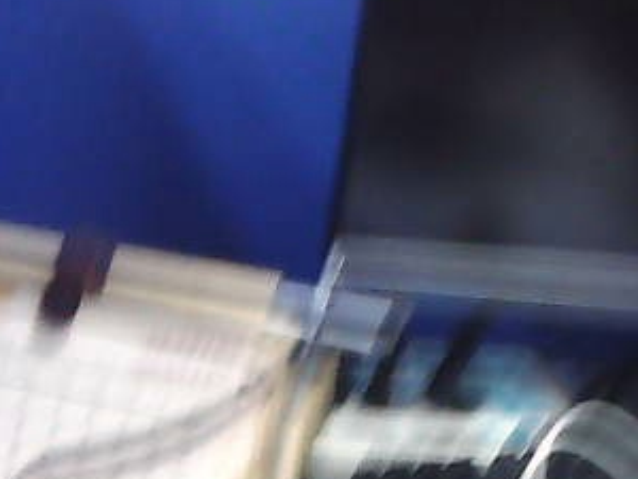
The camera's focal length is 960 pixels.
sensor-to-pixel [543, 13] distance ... 42.7 centimetres.
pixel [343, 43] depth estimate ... 57.0 centimetres.
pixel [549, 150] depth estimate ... 45.5 centimetres.
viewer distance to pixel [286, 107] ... 58.2 centimetres.
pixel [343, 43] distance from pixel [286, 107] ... 5.1 centimetres.
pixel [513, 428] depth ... 55.0 centimetres.
